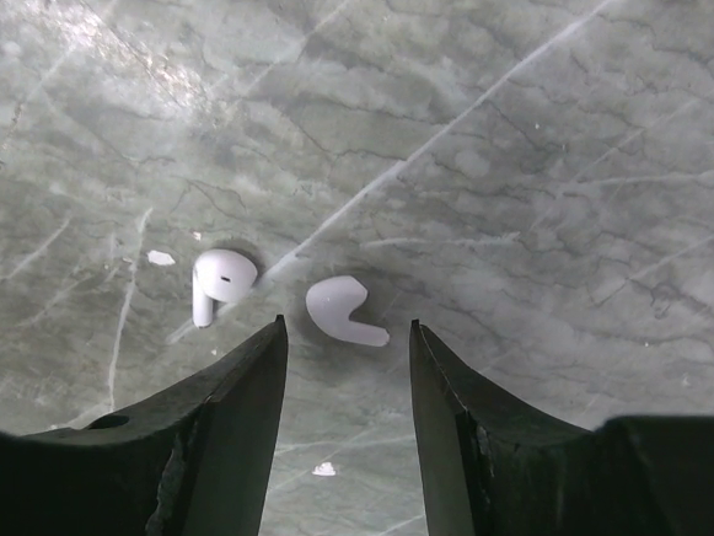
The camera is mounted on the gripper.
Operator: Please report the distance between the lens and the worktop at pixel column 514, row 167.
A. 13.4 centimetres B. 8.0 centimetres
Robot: A
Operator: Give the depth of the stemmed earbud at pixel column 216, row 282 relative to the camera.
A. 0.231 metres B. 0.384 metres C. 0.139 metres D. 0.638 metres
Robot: C
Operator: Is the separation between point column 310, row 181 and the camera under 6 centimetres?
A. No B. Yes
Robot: A
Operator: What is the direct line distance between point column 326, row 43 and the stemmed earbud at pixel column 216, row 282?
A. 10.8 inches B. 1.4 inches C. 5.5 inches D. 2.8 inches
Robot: D
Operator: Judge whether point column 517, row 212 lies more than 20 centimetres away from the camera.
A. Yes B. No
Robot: B
